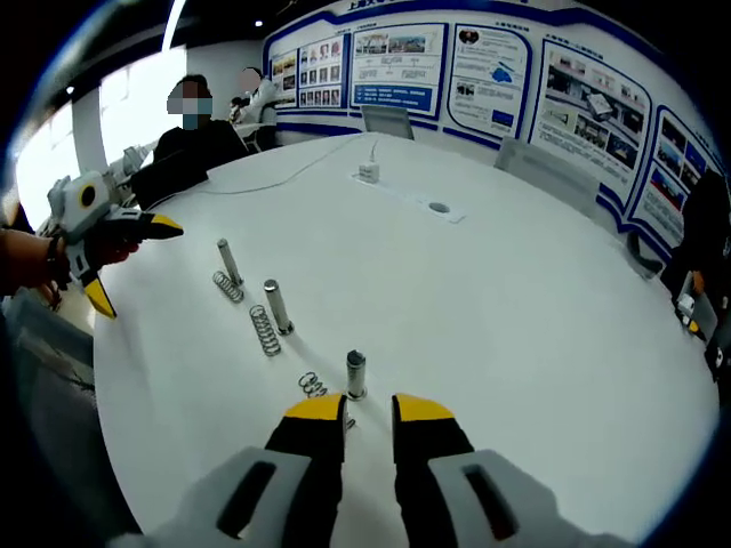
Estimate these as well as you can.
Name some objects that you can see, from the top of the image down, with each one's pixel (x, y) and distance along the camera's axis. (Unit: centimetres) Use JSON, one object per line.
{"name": "gray chair", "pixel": [394, 121], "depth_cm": 140.1}
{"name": "white power adapter", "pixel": [369, 170], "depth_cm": 45.0}
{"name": "metal pin", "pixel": [224, 249], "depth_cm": 20.8}
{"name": "metal spring", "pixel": [227, 287], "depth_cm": 23.5}
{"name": "metal pin", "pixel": [271, 288], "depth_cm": 16.8}
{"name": "metal spring", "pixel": [270, 344], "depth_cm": 19.4}
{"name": "metal pin", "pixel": [355, 362], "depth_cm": 12.9}
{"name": "metal spring", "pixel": [310, 384], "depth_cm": 17.3}

